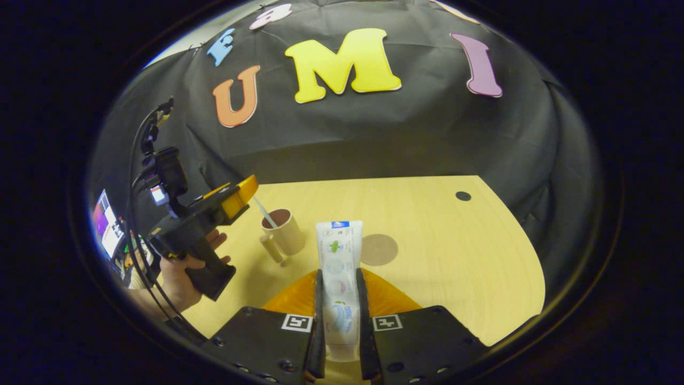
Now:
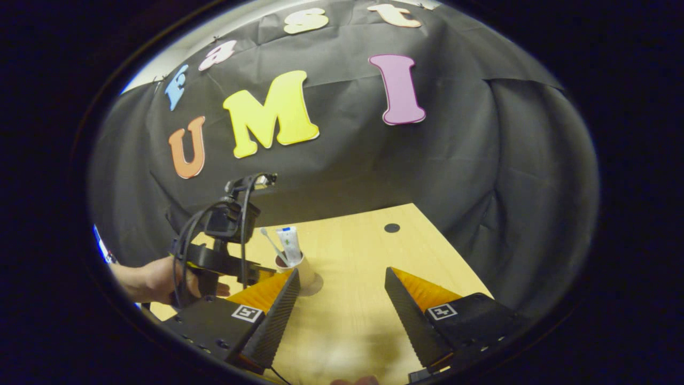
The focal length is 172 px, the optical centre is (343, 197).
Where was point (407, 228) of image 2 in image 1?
[478, 199]
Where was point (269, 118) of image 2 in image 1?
[342, 66]
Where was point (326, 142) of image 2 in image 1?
[409, 95]
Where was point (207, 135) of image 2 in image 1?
[261, 82]
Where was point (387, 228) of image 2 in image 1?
[458, 195]
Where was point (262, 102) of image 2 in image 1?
[334, 51]
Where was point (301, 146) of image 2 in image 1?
[379, 96]
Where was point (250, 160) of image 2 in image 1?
[315, 106]
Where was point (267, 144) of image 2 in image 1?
[338, 90]
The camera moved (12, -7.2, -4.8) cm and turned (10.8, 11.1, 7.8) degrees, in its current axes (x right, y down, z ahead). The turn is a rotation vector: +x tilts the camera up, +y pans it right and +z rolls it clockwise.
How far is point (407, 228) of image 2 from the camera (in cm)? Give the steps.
Match in image 1: (478, 199)
Lens distortion: too large to triangulate
Depth: about 51.7 cm
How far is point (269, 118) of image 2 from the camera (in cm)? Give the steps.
Match in image 1: (342, 66)
Lens distortion: too large to triangulate
Depth: about 51.1 cm
